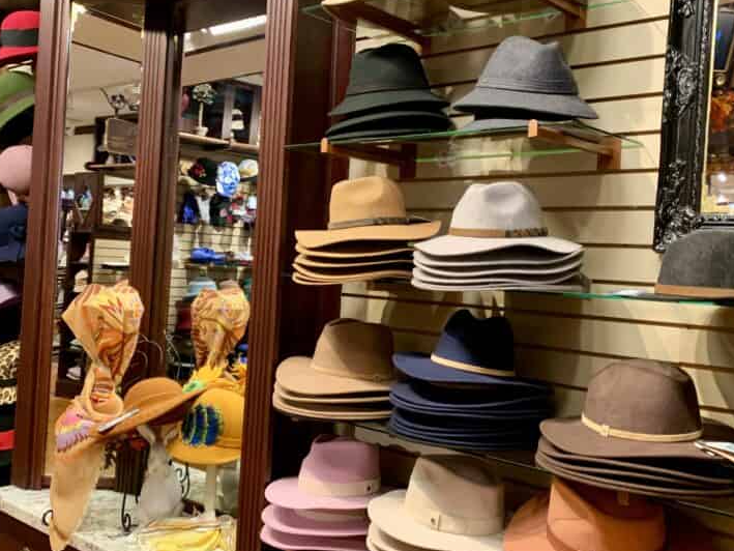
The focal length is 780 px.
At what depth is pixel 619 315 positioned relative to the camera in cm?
195

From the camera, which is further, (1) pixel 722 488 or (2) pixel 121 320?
(2) pixel 121 320

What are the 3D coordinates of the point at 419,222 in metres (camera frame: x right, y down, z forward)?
(0.14, -0.14, 2.07)

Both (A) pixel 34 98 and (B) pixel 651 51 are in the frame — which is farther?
(A) pixel 34 98

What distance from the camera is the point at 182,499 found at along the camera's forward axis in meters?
2.67

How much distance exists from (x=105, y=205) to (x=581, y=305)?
195 cm

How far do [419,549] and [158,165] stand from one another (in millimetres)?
1785

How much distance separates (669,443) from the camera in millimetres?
1520

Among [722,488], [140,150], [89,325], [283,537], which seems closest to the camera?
[722,488]

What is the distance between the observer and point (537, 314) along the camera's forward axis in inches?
82.5

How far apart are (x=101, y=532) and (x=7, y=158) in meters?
1.67

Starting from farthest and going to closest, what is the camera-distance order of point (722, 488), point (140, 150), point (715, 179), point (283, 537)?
point (140, 150)
point (283, 537)
point (715, 179)
point (722, 488)

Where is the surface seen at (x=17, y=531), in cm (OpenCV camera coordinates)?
(-126, 92, 282)

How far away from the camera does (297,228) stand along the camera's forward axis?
232 cm

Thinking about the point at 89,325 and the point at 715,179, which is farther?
the point at 89,325

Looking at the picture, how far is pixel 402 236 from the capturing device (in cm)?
197

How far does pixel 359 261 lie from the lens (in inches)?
80.0

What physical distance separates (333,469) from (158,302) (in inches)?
45.8

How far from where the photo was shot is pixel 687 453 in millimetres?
1461

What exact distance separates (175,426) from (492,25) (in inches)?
63.0

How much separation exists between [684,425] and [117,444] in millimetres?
1961

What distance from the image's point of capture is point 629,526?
1588 millimetres

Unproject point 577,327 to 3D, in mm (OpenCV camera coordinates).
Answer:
(542, 135, 2023)
